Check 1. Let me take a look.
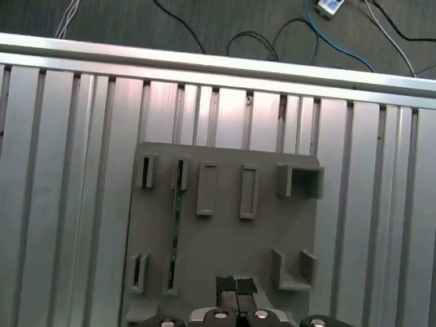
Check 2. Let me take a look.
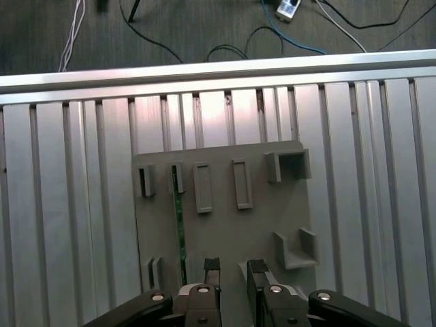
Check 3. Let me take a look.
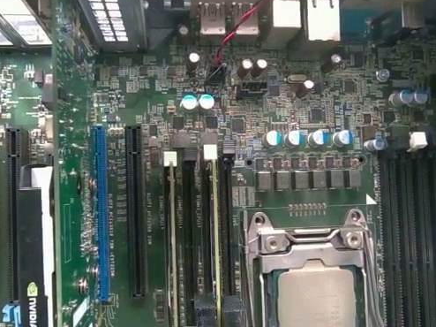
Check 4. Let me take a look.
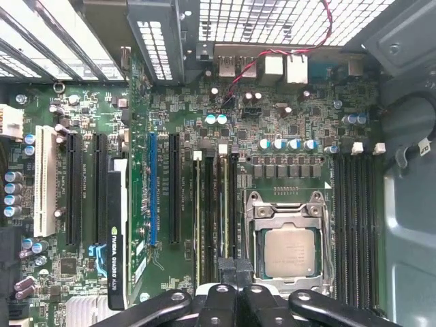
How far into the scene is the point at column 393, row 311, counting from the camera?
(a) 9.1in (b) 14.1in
(a) 9.1in
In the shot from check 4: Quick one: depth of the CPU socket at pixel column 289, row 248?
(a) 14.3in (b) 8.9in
(b) 8.9in
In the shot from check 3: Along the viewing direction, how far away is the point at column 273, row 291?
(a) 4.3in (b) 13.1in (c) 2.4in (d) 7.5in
(d) 7.5in
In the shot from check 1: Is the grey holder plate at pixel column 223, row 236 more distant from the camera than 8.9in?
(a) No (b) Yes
(b) Yes
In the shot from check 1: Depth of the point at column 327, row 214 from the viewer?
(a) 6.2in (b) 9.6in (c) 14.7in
(c) 14.7in
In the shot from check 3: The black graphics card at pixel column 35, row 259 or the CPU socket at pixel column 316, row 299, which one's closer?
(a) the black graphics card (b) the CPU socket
(a) the black graphics card
